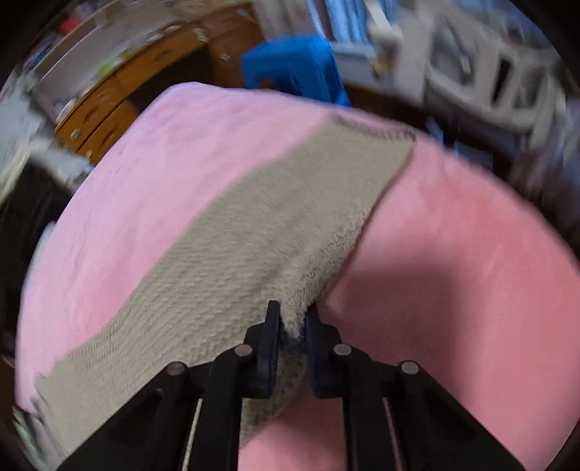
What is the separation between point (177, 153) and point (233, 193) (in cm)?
13.9

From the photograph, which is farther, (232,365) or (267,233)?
(267,233)

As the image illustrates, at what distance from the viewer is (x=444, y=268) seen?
0.390 ft

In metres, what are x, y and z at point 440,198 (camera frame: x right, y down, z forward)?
(0.115, -0.040, 0.139)

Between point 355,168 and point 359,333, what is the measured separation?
0.124 meters

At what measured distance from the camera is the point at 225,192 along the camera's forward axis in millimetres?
188

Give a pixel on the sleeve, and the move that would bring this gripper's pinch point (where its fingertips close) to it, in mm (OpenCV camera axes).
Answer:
(253, 232), offset (-28, -49, 31)

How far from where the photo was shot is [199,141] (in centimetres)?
24.3

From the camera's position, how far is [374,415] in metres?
0.047

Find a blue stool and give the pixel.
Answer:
[293, 69]

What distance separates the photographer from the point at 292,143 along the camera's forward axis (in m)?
0.200

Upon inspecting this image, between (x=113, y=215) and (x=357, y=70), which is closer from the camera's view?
(x=113, y=215)

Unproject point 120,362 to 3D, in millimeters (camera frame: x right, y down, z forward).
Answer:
(-157, 103, 140)

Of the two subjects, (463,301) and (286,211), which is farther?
(286,211)

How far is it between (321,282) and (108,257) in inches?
9.64

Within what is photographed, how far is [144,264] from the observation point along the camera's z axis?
0.180 metres

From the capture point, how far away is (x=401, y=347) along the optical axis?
0.108m

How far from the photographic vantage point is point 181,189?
209 mm
